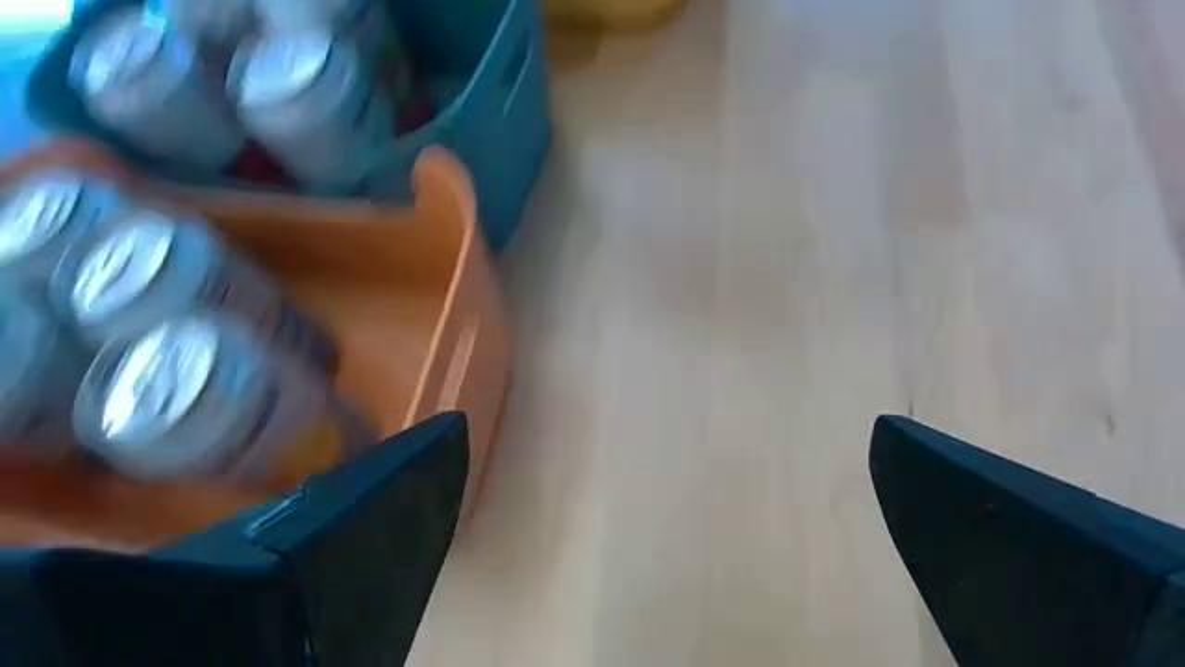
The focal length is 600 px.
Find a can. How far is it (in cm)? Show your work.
Location: (199, 406)
Edge pixels: (221, 477), (226, 317)
Apparent size = sqrt((226 - 221)^2 + (477 - 317)^2) = 160 px
Actual size ≈ 6.4 cm
Depth = focal length * actual size / apparent size = 600 * 6.4 / 160 = 24.0 cm
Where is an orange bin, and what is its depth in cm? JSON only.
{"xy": [389, 269], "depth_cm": 33.7}
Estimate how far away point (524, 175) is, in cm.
36.7
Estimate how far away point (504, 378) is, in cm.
32.0
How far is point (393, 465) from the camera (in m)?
0.081
